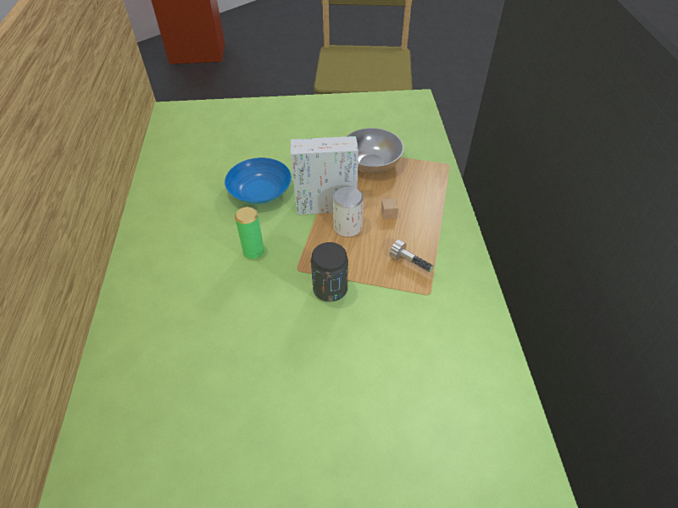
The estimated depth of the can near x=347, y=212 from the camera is 1.21 metres.
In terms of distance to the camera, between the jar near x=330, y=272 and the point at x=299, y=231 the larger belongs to the point at x=299, y=231.
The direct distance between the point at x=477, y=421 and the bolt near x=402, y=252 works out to 0.42 metres.
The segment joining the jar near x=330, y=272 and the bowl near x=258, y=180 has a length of 0.48 metres.
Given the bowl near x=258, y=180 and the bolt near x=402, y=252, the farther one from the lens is the bowl.
